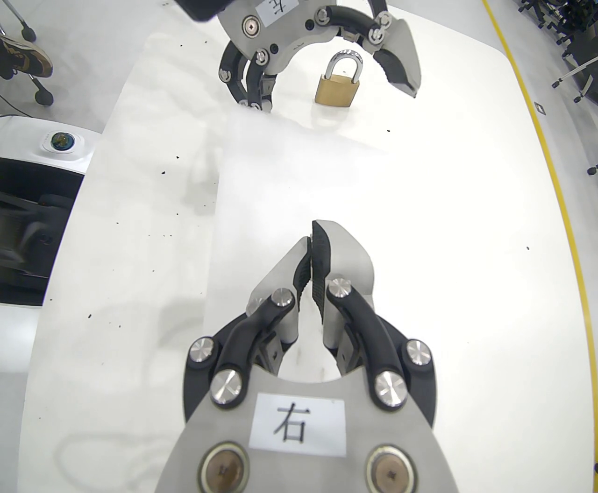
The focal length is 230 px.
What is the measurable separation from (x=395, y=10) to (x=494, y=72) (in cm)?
20.9

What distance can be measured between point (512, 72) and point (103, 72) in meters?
1.62

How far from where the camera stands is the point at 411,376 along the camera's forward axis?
0.06 metres

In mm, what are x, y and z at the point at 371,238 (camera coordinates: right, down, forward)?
(64, 3, 230)

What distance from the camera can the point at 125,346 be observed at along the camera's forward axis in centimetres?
16.1

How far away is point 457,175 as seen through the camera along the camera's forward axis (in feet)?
0.93

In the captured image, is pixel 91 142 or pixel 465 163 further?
pixel 91 142

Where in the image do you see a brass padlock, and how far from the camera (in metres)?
(337, 88), 0.249 metres

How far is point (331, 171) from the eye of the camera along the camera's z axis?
0.24 m

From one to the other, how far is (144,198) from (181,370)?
0.496 ft

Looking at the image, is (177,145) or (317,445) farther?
(177,145)

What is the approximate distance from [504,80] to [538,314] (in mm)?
400

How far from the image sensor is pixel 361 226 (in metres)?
0.23

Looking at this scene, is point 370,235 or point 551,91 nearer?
point 370,235

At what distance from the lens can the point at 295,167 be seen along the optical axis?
0.23 m

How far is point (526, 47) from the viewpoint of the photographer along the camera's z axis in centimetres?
224.4

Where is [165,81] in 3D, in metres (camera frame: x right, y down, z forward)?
(-0.161, -0.171, 0.232)

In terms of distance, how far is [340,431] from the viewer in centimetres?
5.1
